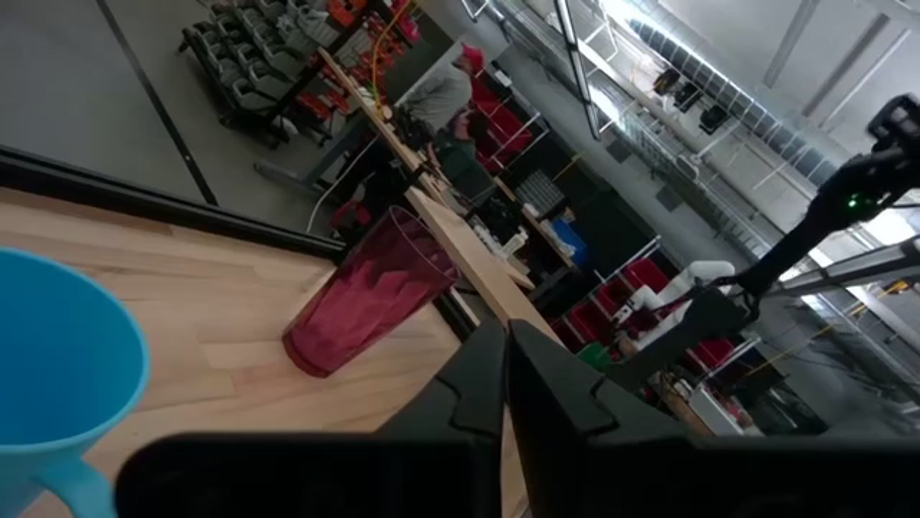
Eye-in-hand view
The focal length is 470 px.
For a straight-on approach to the blue mug at (75,361), shift the end effector 177 mm left and 52 mm down.
The red tumbler at (397,271) lies to the gripper's left.
The axial distance from the jaws to the red tumbler at (397,271) is 270 mm.
For the fingertips to be even with the blue mug at (75,361), the arm must advance 74 mm.
